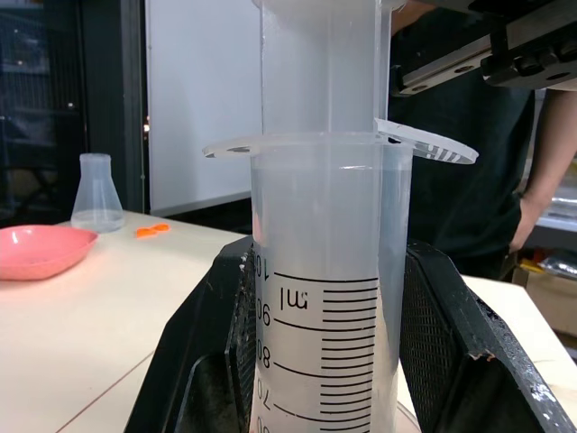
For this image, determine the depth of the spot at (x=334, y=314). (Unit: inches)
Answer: Estimated at 2.9 in.
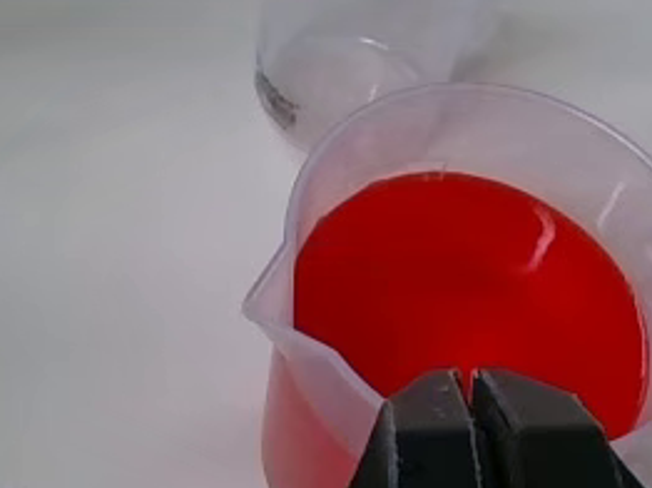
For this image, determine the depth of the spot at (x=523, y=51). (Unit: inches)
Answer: Estimated at 15.2 in.
